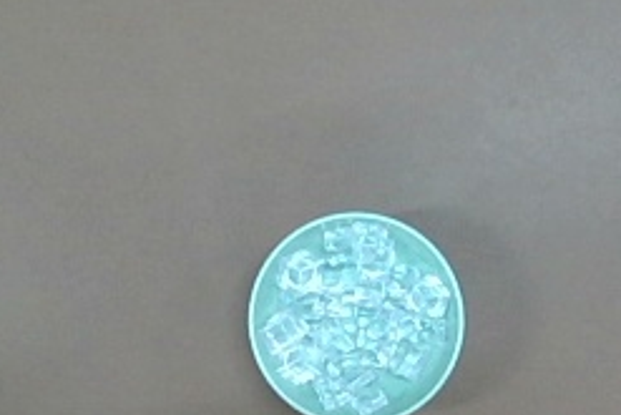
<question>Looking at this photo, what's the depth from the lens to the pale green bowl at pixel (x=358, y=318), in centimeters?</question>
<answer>62.7 cm</answer>
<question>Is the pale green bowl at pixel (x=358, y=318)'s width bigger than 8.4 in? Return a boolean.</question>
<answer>false</answer>
